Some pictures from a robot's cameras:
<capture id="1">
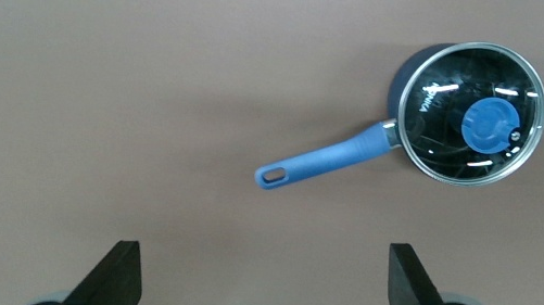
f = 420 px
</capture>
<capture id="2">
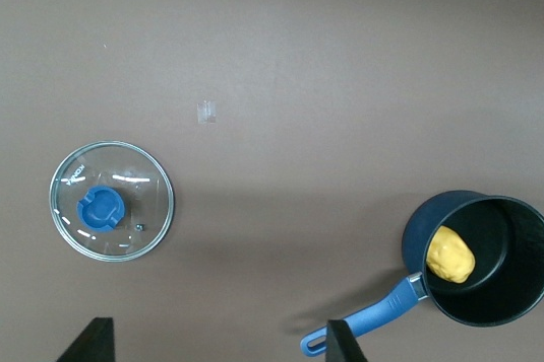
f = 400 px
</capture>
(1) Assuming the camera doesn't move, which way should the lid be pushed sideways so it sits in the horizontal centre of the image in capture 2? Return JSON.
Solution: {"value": "right"}
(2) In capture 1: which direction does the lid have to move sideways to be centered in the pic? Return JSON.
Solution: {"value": "left"}
